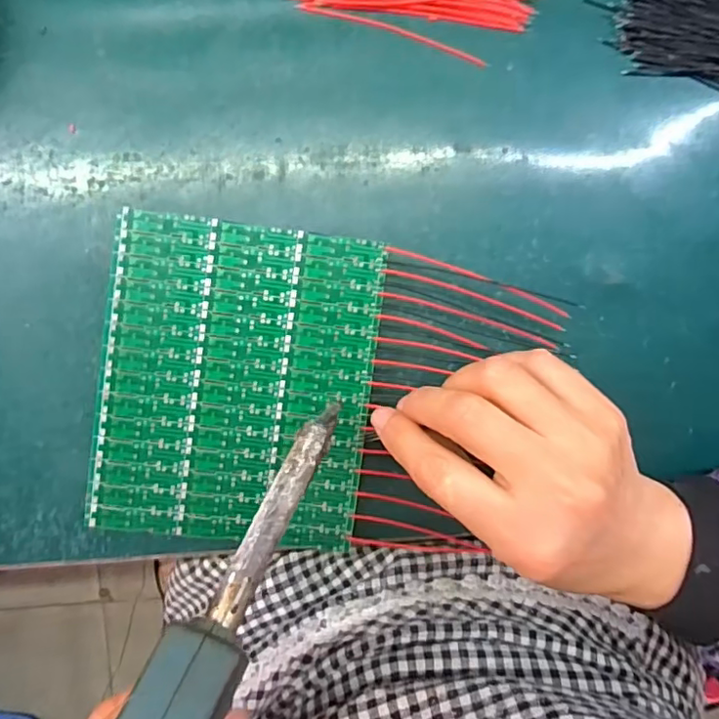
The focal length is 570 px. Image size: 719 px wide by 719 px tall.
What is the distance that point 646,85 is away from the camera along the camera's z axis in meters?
0.283

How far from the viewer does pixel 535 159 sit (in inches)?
11.14

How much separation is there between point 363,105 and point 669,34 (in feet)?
0.504

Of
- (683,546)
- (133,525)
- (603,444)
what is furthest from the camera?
(133,525)

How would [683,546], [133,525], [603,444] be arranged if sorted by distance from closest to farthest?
[603,444] → [683,546] → [133,525]

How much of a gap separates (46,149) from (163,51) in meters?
0.072

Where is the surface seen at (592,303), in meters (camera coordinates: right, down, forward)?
(0.119, -0.029, 0.289)

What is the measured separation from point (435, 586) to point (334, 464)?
12.7 centimetres

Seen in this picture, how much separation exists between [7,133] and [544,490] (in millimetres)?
286

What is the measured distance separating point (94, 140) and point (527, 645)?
34.8cm

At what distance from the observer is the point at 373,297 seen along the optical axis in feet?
0.889

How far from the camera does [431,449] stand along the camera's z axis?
22.7 cm

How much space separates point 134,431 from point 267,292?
90mm

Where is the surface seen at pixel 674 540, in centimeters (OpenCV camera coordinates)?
(13.5, 7.8, 24.3)

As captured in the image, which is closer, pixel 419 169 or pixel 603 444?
pixel 603 444

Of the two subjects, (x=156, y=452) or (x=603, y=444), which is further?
(x=156, y=452)

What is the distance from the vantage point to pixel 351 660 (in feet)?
1.039

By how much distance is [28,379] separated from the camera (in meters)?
0.275

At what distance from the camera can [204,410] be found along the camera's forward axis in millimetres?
269

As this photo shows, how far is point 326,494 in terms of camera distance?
0.274 m

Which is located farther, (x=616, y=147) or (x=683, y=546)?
(x=616, y=147)

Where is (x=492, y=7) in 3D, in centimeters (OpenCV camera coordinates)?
(6.4, -17.0, 27.4)

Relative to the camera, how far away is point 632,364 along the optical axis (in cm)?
29.4
